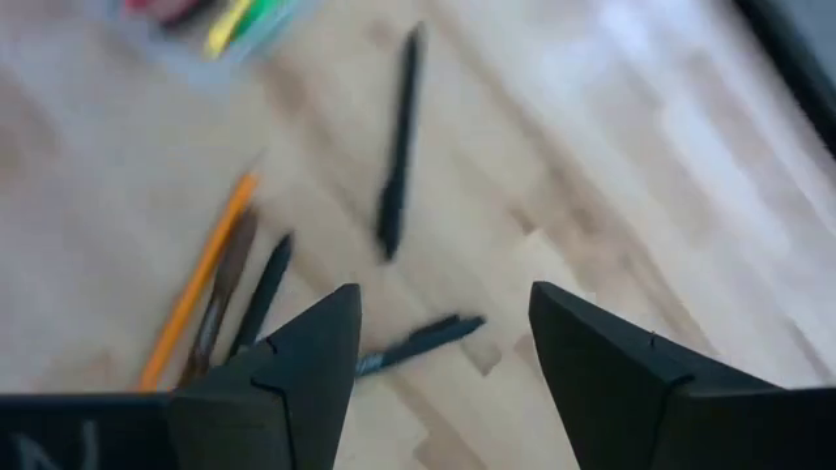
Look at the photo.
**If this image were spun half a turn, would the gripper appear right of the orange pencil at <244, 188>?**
no

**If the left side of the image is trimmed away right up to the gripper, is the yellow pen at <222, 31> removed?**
yes

